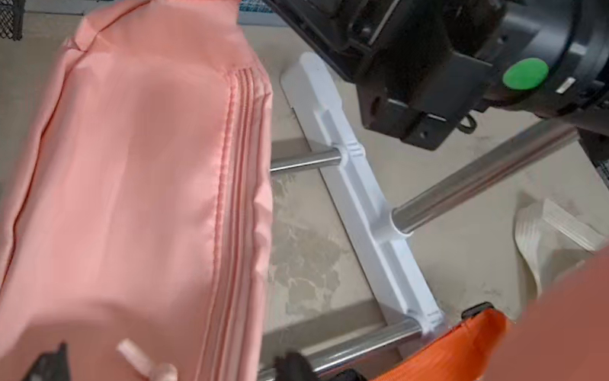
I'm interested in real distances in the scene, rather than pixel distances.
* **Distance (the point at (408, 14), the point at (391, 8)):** 0.7 cm.
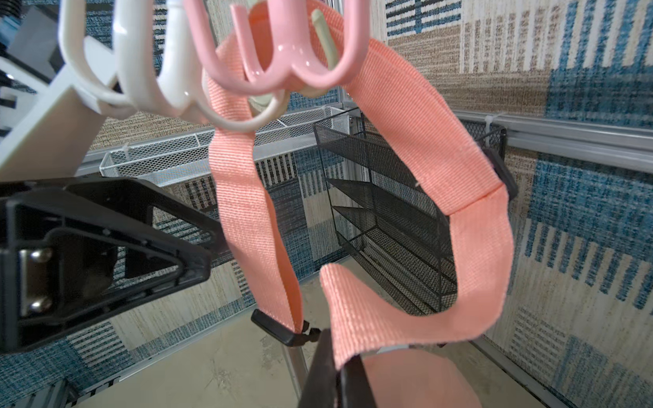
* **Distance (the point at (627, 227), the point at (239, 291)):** 72.8 cm.
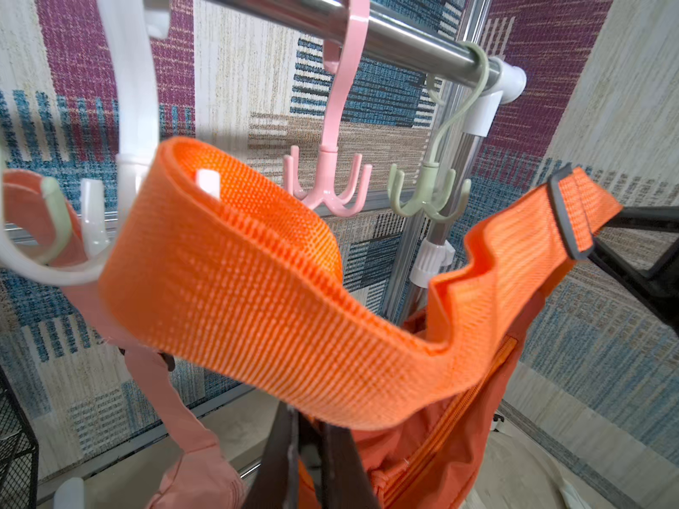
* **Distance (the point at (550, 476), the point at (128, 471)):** 73.9 cm.
